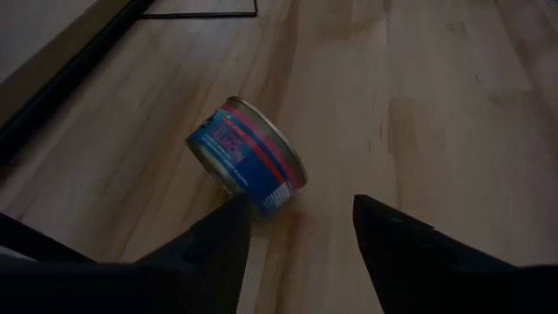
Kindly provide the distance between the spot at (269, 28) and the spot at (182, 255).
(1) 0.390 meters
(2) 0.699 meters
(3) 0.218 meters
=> (1)
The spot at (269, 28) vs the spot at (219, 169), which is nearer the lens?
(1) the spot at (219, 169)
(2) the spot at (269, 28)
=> (1)
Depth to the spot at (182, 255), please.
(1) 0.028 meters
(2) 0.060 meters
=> (2)
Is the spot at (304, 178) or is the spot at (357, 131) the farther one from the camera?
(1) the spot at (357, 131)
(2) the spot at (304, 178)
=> (1)
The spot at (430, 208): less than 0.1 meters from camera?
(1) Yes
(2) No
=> (2)
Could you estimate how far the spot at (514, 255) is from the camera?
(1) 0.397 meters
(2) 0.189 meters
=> (2)
